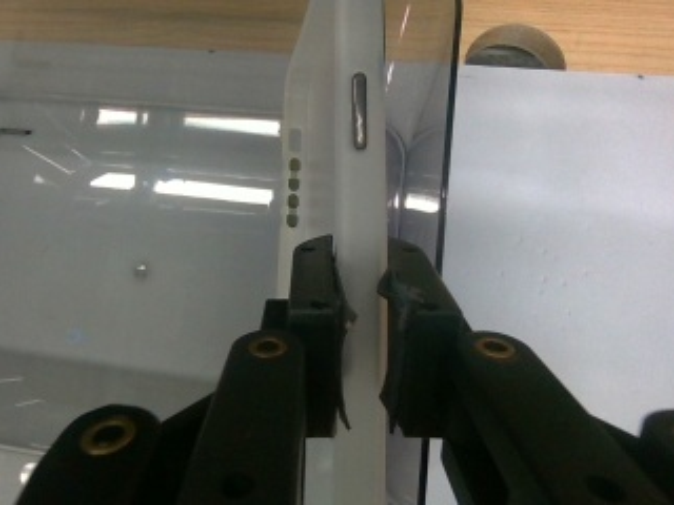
[request] I want to know how far point <592, 384> is from the camera.
a) 43.2 inches
b) 13.4 inches
c) 24.0 inches
d) 7.4 inches
[reply] d
[request] Find which of point <388, 299> and point <15, 173> lies farther from the camera.
a) point <388, 299>
b) point <15, 173>
[reply] b
[request] How much distance separates the camera from point <464, 463>?
a) 5.9 inches
b) 2.8 inches
c) 12.7 inches
d) 1.3 inches
[reply] b
[request] How far into the scene is point <479, 301>, counting from the camera?
a) 2.1 inches
b) 4.0 inches
c) 7.7 inches
d) 15.0 inches
[reply] c
[request] For this image, determine the depth of point <491, 352>.
a) 1.5 inches
b) 2.9 inches
[reply] b
[request] So how far is point <592, 384> from point <479, 301>?
a) 1.1 inches
b) 2.1 inches
[reply] b
[request] Depth reading at point <51, 32>?
a) 13.6 inches
b) 9.3 inches
c) 4.4 inches
d) 6.4 inches
[reply] b
